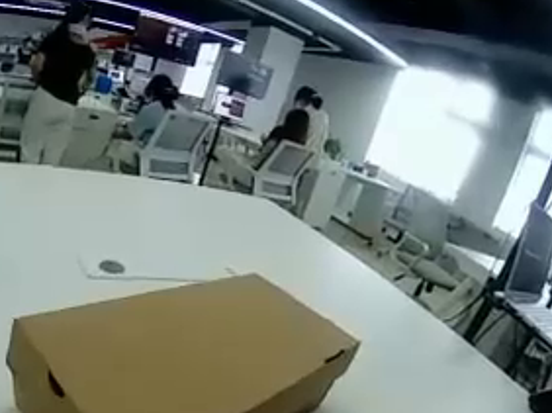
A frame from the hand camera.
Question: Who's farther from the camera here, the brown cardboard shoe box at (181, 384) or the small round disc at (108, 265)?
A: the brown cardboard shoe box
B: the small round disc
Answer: B: the small round disc

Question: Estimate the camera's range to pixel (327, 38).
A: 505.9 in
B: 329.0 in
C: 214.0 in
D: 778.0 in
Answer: C: 214.0 in

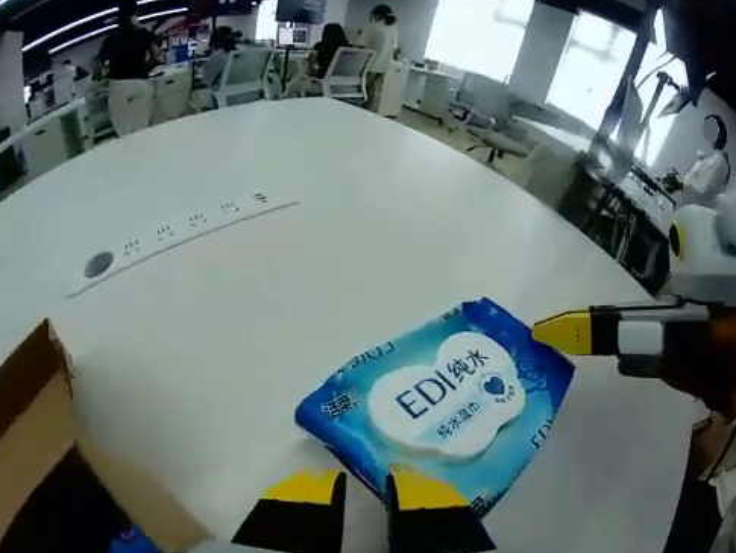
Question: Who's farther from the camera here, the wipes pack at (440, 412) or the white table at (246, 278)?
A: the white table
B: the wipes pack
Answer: A: the white table

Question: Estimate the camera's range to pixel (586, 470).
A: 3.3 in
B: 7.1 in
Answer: B: 7.1 in

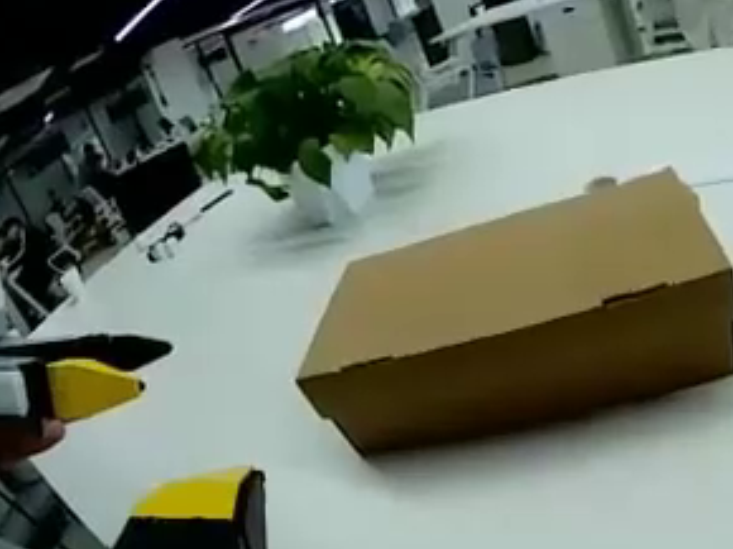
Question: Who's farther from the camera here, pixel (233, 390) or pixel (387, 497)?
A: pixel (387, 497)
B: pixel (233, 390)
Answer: B: pixel (233, 390)

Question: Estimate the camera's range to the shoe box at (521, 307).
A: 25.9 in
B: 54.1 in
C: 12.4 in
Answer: C: 12.4 in

